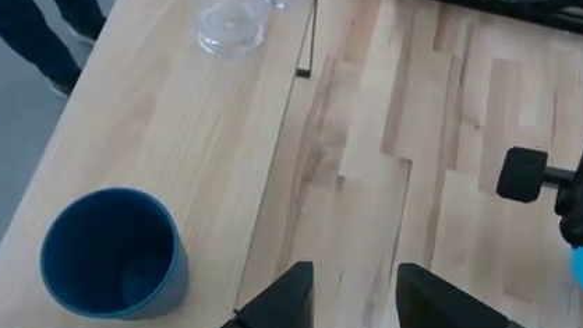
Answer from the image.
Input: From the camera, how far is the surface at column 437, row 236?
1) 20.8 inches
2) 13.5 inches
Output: 1
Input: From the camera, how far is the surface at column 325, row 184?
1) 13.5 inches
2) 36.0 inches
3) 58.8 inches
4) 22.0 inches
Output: 4
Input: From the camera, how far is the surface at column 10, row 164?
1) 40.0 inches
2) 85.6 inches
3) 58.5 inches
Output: 3
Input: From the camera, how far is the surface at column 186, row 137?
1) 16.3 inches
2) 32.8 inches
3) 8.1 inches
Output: 1
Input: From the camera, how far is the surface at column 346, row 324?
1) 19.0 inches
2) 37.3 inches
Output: 1
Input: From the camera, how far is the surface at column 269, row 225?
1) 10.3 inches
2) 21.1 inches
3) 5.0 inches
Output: 2
